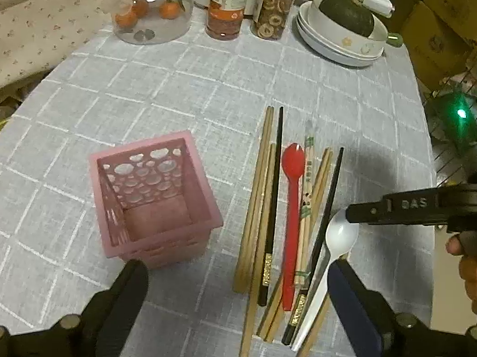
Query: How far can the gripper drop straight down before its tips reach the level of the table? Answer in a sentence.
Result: The fingertips are 131 mm off the table.
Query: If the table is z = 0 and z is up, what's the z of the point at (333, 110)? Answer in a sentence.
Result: Measured up from the table, the point at (333, 110) is at 0 mm.
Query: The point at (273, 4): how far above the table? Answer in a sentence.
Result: The point at (273, 4) is 67 mm above the table.
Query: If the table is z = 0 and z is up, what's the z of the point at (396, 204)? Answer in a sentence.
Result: The point at (396, 204) is 119 mm above the table.
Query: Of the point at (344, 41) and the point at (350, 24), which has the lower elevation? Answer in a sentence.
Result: The one that's lower is the point at (344, 41).
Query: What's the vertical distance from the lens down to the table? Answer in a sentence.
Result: The lens's height over the table is 262 mm.
